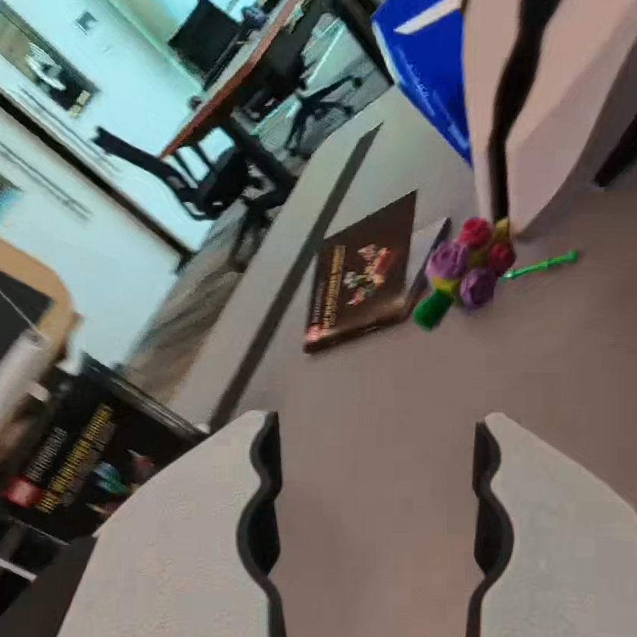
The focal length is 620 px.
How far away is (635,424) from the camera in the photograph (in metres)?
0.23

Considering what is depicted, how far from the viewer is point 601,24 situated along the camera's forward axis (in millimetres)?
140

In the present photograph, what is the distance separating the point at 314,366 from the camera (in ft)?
1.68

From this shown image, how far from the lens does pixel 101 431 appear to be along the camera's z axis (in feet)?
1.55

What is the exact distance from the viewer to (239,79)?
2494 millimetres
